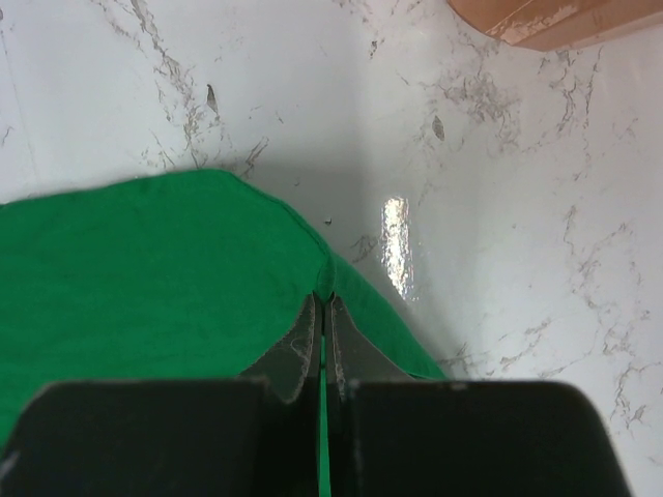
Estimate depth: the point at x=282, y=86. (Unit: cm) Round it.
22 cm.
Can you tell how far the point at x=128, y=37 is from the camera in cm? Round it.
22 cm.
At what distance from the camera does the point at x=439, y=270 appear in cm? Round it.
24 cm.
